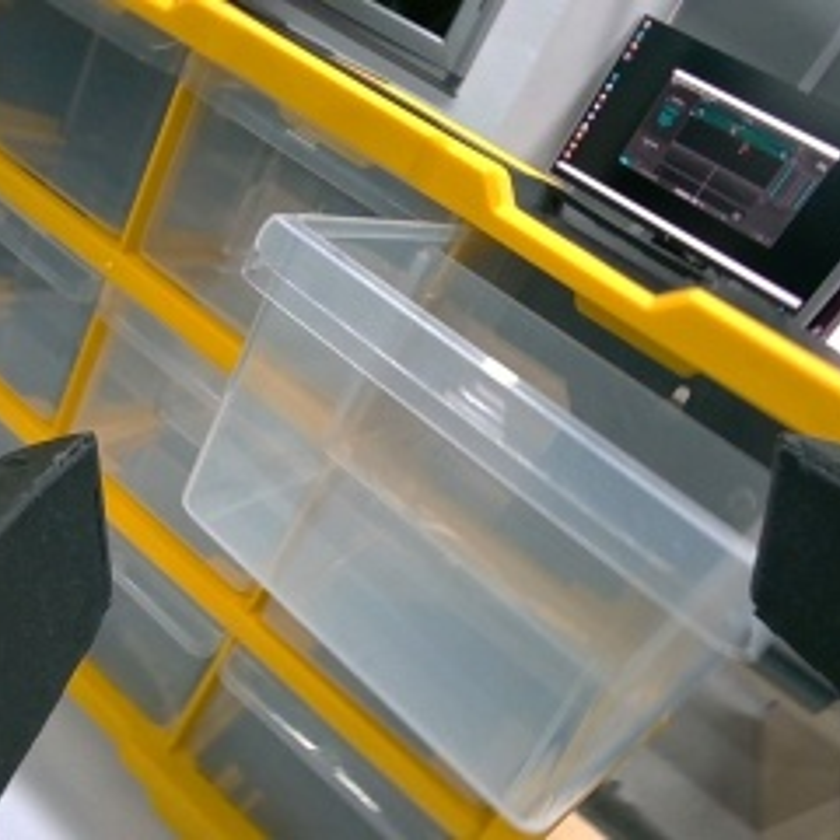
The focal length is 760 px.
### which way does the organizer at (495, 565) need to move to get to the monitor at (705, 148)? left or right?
right

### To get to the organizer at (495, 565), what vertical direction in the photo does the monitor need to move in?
down

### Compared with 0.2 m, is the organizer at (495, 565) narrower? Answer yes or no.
yes

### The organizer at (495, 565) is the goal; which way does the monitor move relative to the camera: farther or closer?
closer

